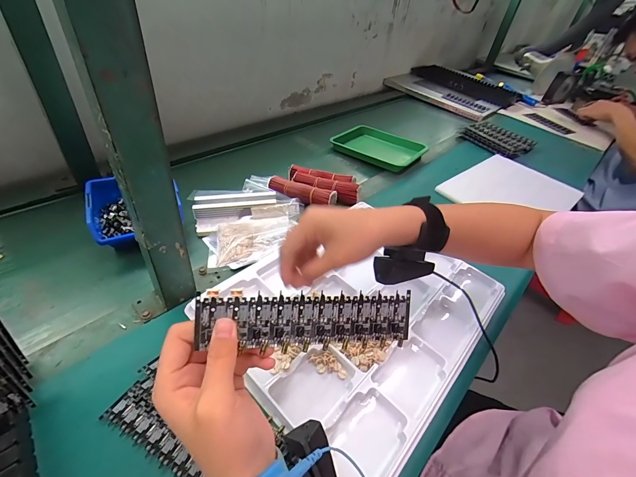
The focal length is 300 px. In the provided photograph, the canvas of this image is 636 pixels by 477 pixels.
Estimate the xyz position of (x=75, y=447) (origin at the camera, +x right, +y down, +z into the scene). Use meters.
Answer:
(-0.209, 0.181, 0.261)

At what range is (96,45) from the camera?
0.197 meters

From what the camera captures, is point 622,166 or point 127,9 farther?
point 622,166

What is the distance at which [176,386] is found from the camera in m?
0.192

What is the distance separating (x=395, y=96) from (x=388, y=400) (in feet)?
3.735

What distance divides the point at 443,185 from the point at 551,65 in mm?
995

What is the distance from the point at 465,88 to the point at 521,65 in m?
0.364

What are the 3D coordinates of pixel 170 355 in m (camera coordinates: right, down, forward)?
(-0.097, 0.077, 0.199)

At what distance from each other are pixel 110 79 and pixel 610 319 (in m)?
0.448

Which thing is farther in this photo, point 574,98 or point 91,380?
point 574,98

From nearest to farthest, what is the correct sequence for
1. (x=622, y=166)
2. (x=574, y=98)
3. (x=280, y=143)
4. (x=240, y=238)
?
(x=240, y=238) → (x=280, y=143) → (x=622, y=166) → (x=574, y=98)

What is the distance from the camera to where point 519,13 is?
142.5 centimetres

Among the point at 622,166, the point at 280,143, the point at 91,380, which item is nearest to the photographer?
the point at 91,380

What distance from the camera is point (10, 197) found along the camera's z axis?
0.511m

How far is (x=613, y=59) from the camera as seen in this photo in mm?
1715

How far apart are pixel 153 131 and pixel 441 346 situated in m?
0.389

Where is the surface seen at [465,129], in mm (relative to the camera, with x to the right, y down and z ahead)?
(437, -322, 895)

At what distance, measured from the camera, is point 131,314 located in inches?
14.63

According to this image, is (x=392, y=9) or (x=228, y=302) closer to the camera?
(x=228, y=302)

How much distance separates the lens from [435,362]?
1.192 feet

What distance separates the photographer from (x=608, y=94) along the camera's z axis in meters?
1.169

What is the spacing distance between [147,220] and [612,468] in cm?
38.3

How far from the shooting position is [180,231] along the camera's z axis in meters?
0.328
